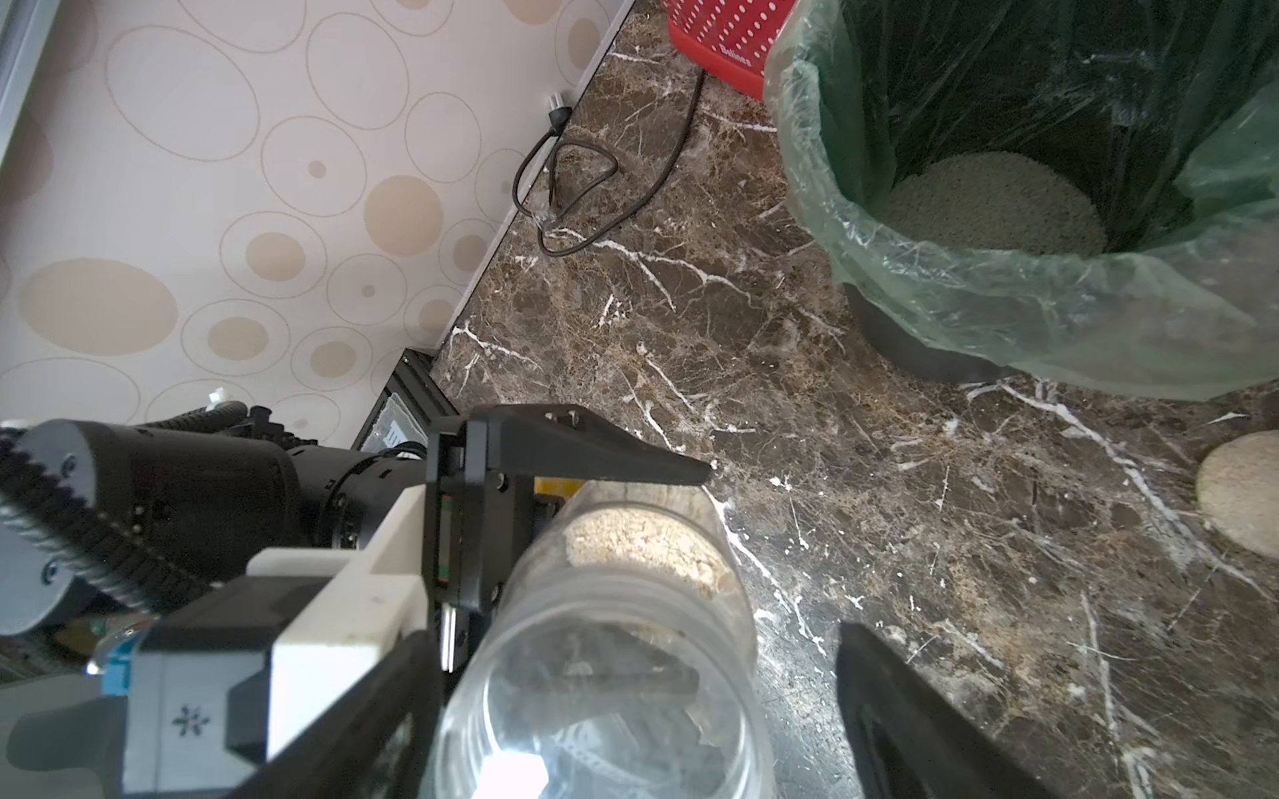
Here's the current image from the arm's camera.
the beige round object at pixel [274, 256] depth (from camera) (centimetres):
53.9
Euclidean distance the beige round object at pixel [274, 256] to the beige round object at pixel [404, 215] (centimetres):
15.8
